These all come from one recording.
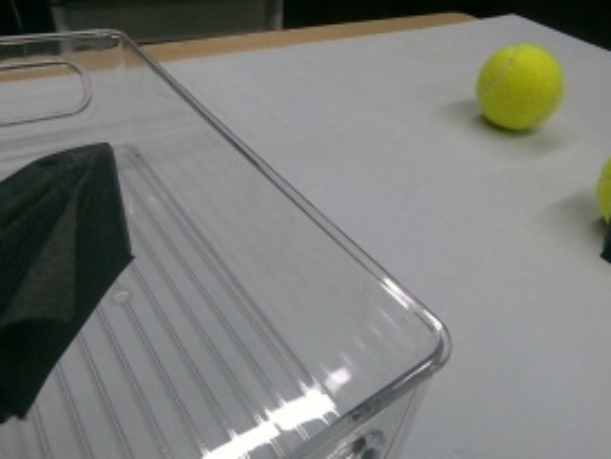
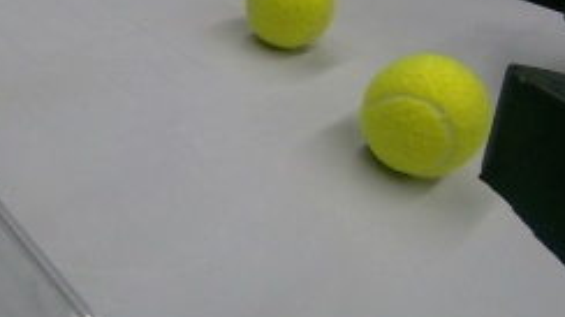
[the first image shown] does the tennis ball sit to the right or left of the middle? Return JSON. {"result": "right"}
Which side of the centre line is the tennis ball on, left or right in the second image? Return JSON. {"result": "right"}
